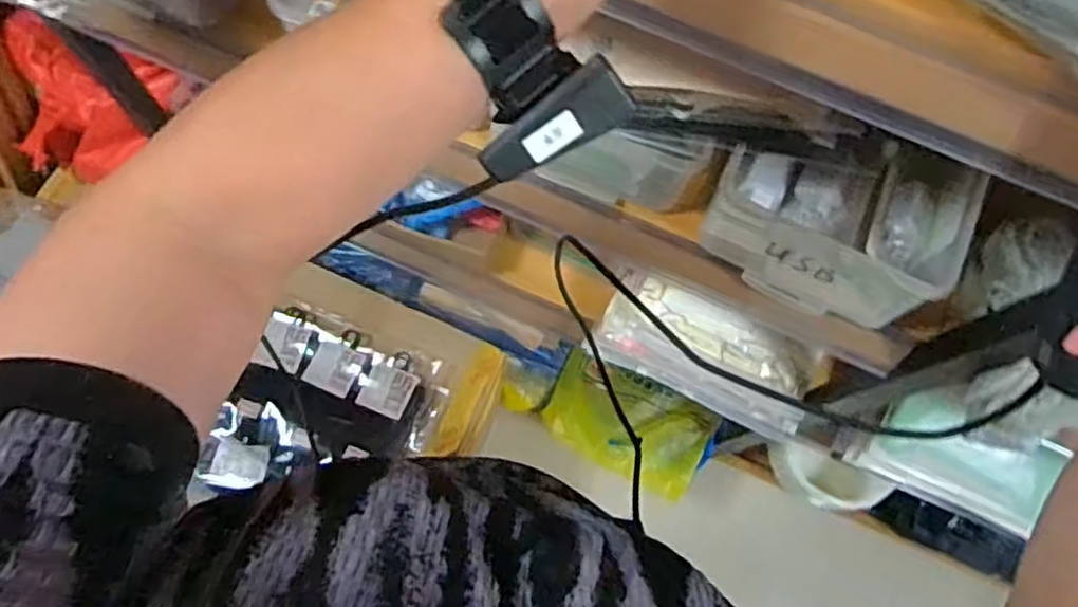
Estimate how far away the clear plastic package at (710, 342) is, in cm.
95.5
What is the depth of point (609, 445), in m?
1.233
